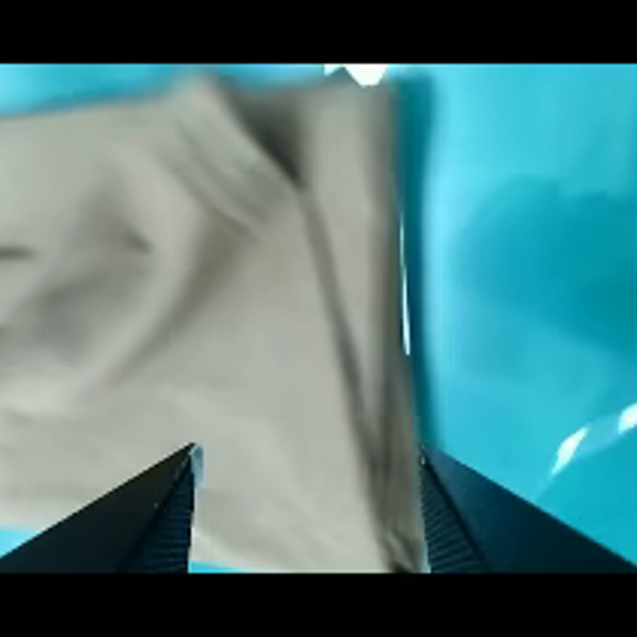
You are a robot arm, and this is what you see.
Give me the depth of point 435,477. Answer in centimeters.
15 centimeters

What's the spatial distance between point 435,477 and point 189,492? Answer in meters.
0.05 meters

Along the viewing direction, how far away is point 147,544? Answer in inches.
5 inches

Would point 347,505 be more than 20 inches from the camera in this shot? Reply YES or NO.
NO

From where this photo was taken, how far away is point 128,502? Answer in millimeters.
128 millimeters

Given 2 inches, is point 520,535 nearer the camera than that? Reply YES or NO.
NO

